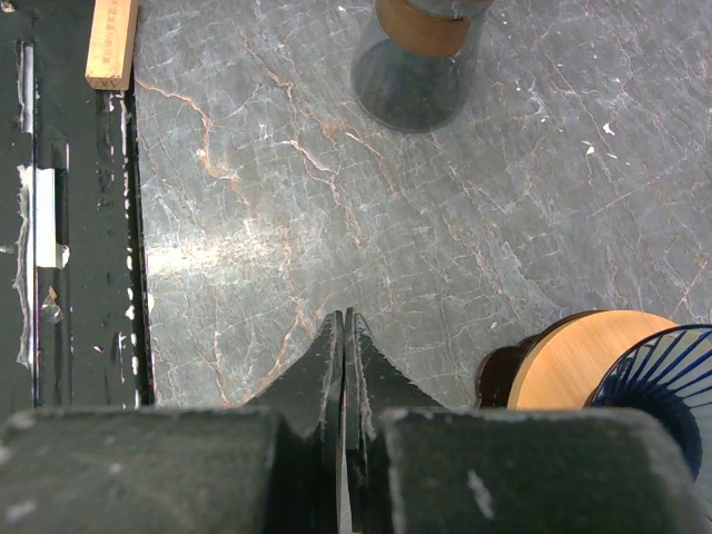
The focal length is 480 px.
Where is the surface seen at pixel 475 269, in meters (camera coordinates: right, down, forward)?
(0.083, 0.002, 0.334)

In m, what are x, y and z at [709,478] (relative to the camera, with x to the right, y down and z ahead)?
(0.153, 0.092, 0.208)

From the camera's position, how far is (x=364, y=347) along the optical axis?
110mm

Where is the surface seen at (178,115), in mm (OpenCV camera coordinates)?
(-127, -109, 342)

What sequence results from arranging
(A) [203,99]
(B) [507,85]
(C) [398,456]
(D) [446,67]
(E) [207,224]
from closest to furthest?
(C) [398,456], (D) [446,67], (E) [207,224], (A) [203,99], (B) [507,85]

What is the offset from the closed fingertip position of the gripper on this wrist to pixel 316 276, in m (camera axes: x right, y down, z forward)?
(-0.023, -0.011, 0.173)

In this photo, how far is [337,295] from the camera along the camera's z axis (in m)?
0.321

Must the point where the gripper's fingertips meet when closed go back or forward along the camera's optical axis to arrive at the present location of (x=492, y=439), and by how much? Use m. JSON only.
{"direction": "back", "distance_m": 0.117}

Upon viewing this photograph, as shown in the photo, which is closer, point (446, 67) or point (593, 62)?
point (446, 67)

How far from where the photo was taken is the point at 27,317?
29.6 centimetres

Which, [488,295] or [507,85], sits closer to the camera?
[488,295]

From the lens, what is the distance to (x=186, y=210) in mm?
325

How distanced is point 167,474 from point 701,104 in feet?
1.572

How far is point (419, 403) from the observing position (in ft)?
0.260

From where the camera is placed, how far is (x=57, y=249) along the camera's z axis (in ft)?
1.015

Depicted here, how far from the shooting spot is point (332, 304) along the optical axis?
0.319 m

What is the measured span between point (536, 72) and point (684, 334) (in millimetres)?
267

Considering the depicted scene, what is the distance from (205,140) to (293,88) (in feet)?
0.248

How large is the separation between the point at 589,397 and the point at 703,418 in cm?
4.8

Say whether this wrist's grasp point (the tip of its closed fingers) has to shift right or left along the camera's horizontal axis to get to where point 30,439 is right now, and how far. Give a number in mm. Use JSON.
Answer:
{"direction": "left", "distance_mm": 19}

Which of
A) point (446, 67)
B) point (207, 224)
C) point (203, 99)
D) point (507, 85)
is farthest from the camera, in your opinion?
point (507, 85)

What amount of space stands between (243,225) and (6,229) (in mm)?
152

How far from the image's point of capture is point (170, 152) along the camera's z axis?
33.4cm

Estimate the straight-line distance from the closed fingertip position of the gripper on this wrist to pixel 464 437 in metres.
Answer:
0.118

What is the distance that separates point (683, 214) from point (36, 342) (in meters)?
0.457

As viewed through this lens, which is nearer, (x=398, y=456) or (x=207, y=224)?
(x=398, y=456)

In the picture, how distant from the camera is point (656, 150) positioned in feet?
1.216
